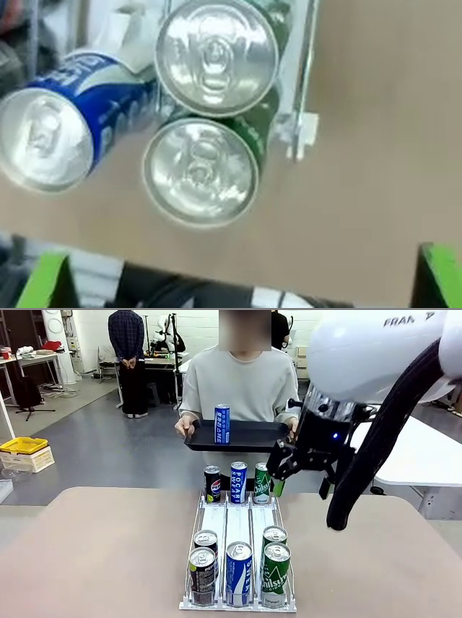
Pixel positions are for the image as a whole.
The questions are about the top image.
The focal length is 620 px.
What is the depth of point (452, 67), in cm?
38.2
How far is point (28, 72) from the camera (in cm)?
35.3
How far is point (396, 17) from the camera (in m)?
0.379
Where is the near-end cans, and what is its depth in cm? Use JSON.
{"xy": [220, 53], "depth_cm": 25.0}
